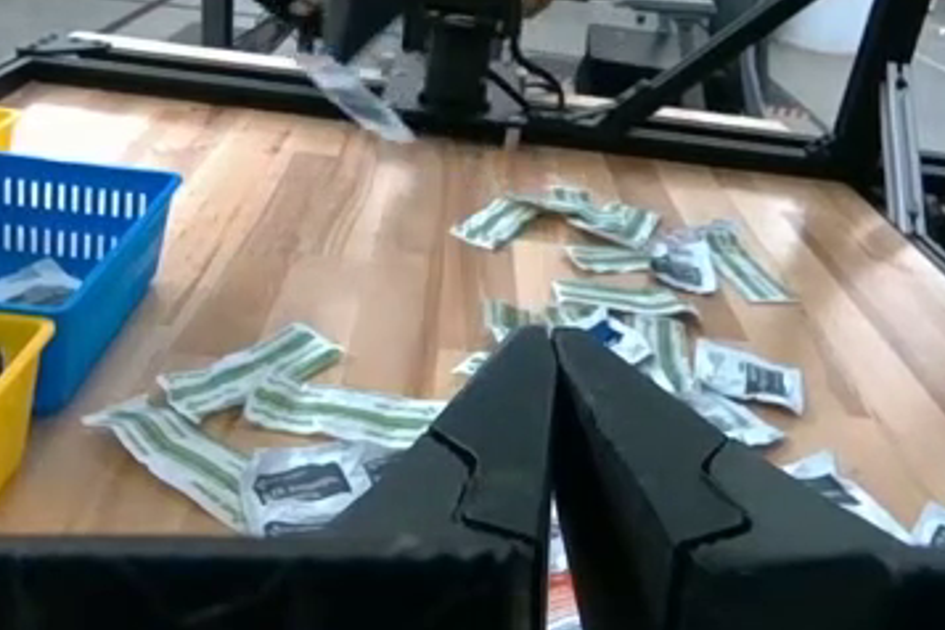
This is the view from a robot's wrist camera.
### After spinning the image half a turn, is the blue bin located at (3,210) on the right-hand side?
yes

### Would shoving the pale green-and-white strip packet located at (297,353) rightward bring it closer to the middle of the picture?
yes

